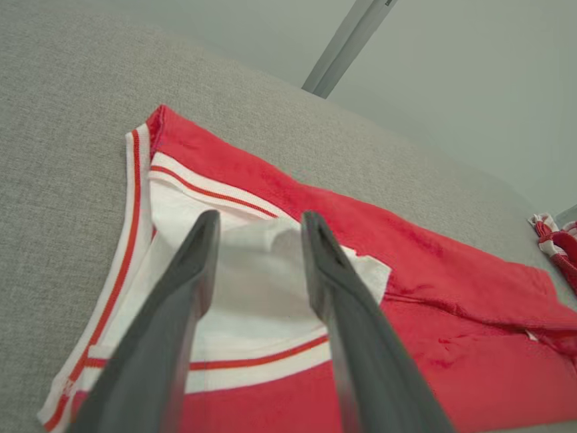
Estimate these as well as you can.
> depth from camera for the spot at pixel (x=340, y=19)
A) 34 centimetres
B) 120 centimetres
C) 64 centimetres
D) 224 centimetres
C
> Please report the distance between the lens and the spot at pixel (x=281, y=20).
A) 127 centimetres
B) 520 centimetres
C) 62 centimetres
D) 256 centimetres
C
> is the camera less than 200 centimetres away from the spot at pixel (x=561, y=83)
A) No
B) Yes
B
